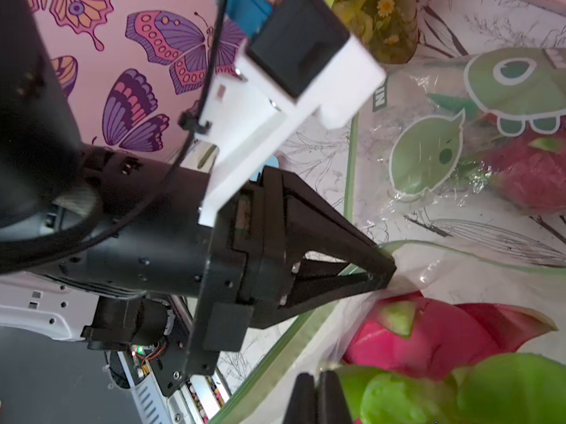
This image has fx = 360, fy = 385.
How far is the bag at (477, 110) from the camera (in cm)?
42.5
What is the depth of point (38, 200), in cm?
11.6
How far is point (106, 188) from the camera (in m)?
0.146
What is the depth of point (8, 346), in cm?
66.7
